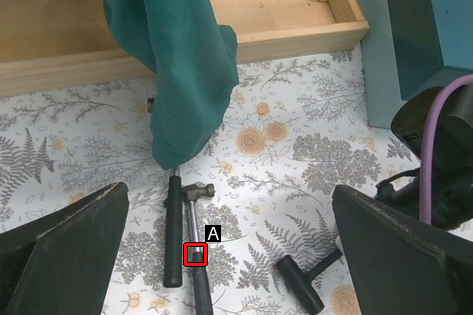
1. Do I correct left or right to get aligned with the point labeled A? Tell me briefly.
Left, as far as I can tell.
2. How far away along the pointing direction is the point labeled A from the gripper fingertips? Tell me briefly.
Something like 3.2 inches.
